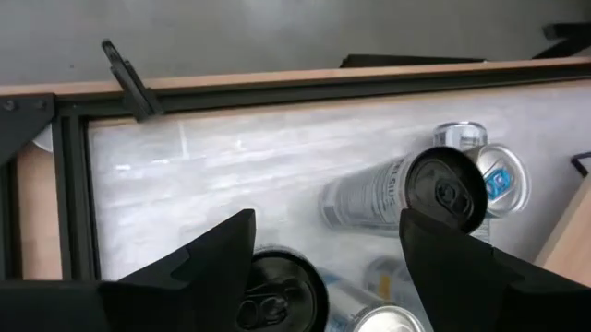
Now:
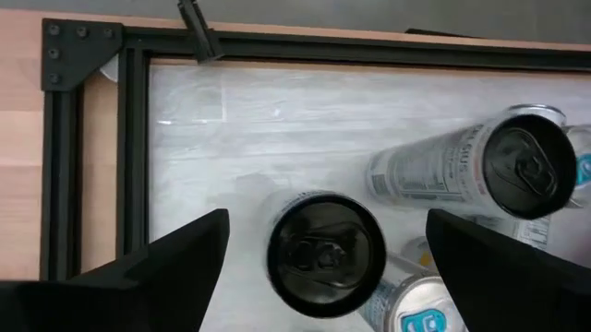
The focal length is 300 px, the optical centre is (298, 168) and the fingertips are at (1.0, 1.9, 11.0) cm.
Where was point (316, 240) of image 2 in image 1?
[259, 297]
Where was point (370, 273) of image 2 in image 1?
[316, 319]
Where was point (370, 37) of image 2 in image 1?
[303, 77]
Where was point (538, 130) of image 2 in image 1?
[450, 159]
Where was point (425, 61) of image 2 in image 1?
[356, 93]
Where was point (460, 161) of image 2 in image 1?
[388, 195]
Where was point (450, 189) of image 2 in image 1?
[386, 220]
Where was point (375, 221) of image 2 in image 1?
[314, 270]
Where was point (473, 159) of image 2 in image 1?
[397, 192]
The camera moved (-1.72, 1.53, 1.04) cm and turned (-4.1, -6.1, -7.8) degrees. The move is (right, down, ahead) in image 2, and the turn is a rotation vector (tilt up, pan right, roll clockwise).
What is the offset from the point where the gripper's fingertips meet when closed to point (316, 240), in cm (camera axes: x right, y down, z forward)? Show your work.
In image 1: (259, 297)
Lens distortion: small
Without the rotation = (259, 297) rotated by (4.1, 6.1, 7.8) degrees = (277, 267)
Shift in x = 277 - 316 = -39 px
Pixels from centre = 277 - 298 = -21 px
Depth = (focal length * move right - pixels from centre * move ahead) / shift = (300 * (-1.72) - (-21) * 1.04) / (-39) = (-516 - (-21.84)) / (-39) = -494.16 / (-39) = 12.7 cm
Right of the camera = (x - centre x) * depth / focal length = (316 - 298) * 12.7 / 300 = 0.8 cm
Down from the camera = (y - centre y) * depth / focal length = (240 - 168) * 12.7 / 300 = 3.0 cm
Offset = (right, down, depth) - fingertips = (0.8, 3.0, 12.7) - (1.0, 1.9, 11.0) = (-0.2, 1.1, 1.7) cm
Between the fingers? maybe
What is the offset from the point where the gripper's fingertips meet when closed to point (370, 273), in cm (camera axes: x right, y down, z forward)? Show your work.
In image 1: (316, 319)
Lens distortion: small
Without the rotation = (316, 319) rotated by (4.1, 6.1, 7.8) degrees = (328, 297)
Shift in x = 328 - 370 = -42 px
Pixels from centre = 328 - 298 = 30 px
Depth = (focal length * move right - pixels from centre * move ahead) / shift = (300 * (-1.72) - 30 * 1.04) / (-42) = (-516 - 31.2) / (-42) = -547.2 / (-42) = 13.0 cm
Right of the camera = (x - centre x) * depth / focal length = (370 - 298) * 13.0 / 300 = 3.1 cm
Down from the camera = (y - centre y) * depth / focal length = (273 - 168) * 13.0 / 300 = 4.5 cm
Offset = (right, down, depth) - fingertips = (3.1, 4.5, 13.0) - (1.0, 1.9, 11.0) = (2.1, 2.6, 2.0) cm
Between the fingers? no
